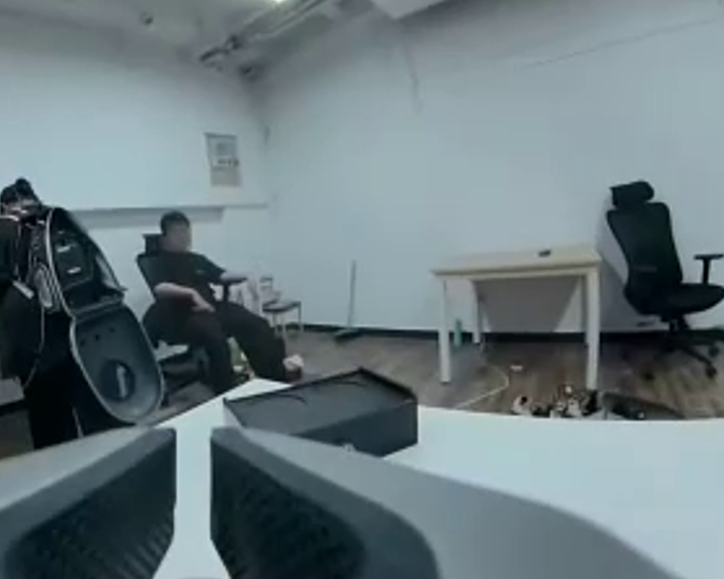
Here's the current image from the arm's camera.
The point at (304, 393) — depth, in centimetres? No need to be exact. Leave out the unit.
60

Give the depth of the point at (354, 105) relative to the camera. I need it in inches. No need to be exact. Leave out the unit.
138

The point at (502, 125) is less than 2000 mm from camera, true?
No

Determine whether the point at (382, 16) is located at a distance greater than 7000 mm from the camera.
No

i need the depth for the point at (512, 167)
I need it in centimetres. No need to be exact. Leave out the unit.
313

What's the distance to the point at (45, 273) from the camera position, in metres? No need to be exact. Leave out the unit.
0.97

